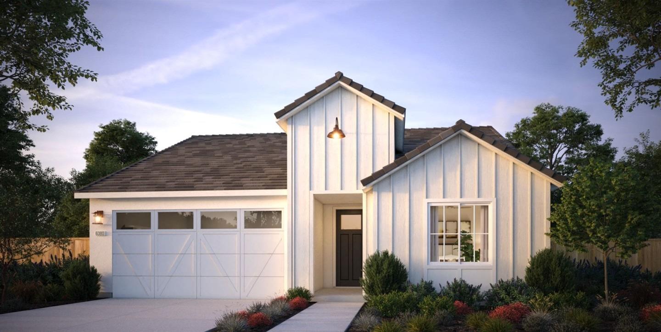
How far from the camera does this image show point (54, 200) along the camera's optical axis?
18.0 m

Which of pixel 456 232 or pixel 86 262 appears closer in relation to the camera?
pixel 456 232

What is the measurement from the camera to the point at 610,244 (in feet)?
54.7

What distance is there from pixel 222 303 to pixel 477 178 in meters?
6.67

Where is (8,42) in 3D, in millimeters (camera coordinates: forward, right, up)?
(10680, -6259, 2388)

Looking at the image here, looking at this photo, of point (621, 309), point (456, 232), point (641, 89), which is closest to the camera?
point (621, 309)

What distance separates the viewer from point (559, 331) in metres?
8.50

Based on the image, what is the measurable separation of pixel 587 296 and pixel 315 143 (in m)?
6.96

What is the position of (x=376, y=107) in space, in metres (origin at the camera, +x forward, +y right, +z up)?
(13.34, 1.12, 1.41)

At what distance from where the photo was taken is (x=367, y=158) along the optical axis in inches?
525

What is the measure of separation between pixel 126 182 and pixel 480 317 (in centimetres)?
1043

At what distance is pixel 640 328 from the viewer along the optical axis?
8.77m

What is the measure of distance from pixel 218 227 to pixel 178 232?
1110 mm

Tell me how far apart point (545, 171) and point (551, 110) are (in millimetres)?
20076

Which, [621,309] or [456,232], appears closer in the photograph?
[621,309]

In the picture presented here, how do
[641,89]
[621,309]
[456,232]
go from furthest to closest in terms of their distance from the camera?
[641,89] → [456,232] → [621,309]

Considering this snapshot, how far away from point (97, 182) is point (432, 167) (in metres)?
9.32

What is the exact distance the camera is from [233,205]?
14562 millimetres

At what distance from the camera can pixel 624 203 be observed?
10836mm

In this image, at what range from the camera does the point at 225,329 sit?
888 centimetres

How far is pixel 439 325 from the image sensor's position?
9562mm

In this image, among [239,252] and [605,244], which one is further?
[239,252]

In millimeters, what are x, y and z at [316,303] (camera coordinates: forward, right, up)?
(12742, -314, -3178)
